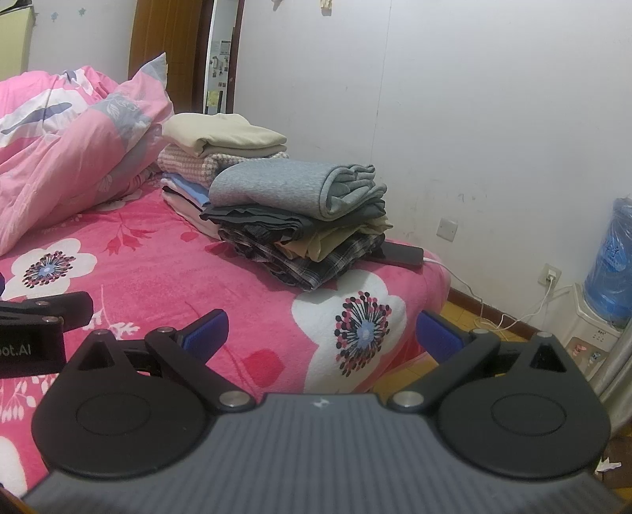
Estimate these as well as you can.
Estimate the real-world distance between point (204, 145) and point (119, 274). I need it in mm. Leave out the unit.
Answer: 289
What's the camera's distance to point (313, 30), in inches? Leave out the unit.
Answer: 52.1
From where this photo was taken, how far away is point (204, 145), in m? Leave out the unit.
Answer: 0.519
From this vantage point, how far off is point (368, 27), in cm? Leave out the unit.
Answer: 113.1
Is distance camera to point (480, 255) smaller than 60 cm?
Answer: Nope
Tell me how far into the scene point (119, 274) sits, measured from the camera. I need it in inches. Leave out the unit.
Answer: 17.1
